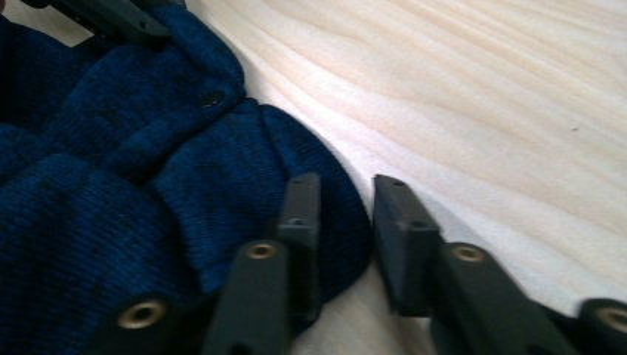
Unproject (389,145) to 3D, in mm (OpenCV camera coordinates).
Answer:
(30, -12, 124)

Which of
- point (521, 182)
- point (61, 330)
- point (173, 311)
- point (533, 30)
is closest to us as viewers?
point (173, 311)

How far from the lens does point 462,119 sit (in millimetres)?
123

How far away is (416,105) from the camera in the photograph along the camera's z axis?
0.423 ft

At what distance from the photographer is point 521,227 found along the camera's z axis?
0.10m

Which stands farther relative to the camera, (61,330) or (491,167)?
(491,167)

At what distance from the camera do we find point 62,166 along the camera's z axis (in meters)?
0.09

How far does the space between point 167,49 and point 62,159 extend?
0.07 metres

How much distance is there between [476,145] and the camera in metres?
0.12

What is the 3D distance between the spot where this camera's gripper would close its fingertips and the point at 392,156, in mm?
28

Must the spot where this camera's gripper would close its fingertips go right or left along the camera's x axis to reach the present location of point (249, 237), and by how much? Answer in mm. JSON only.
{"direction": "left", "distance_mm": 27}

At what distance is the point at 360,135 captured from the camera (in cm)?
12.9

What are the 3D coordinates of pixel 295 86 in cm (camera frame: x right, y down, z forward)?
(-0.8, -4.1, 14.4)

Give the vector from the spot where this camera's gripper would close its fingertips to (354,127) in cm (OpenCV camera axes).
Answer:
(0.8, -2.6, 1.8)

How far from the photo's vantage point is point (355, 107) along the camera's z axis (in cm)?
13.4

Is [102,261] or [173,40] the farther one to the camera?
[173,40]

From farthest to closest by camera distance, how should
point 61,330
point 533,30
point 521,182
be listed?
point 533,30
point 521,182
point 61,330

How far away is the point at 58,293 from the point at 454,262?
9.5cm

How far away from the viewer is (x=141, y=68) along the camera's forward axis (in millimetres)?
130

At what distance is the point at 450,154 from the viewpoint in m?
0.12

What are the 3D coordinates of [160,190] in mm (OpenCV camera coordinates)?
(-45, 4, 95)

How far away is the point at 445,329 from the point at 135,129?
0.368 ft

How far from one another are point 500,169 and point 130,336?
117mm

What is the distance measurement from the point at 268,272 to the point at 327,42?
0.12 metres

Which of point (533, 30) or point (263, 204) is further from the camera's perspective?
point (533, 30)

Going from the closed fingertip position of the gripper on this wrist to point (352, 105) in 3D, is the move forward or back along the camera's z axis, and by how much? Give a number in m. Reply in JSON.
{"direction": "forward", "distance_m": 0.022}
